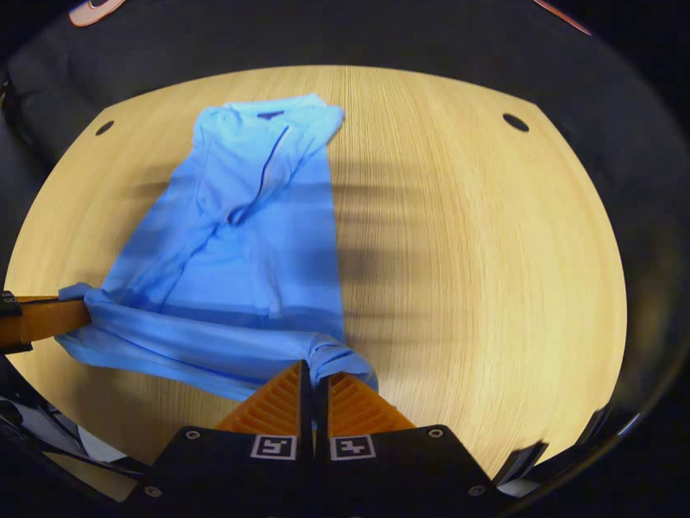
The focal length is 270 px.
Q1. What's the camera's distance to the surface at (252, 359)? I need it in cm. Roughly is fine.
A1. about 16 centimetres

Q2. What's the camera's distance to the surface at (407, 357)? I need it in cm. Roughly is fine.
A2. about 20 centimetres

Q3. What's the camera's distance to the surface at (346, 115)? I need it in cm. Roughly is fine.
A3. about 32 centimetres

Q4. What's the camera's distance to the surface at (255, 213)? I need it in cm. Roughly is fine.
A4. about 24 centimetres

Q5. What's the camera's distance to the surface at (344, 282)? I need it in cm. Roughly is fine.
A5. about 22 centimetres

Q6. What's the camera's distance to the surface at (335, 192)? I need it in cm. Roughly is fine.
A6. about 26 centimetres

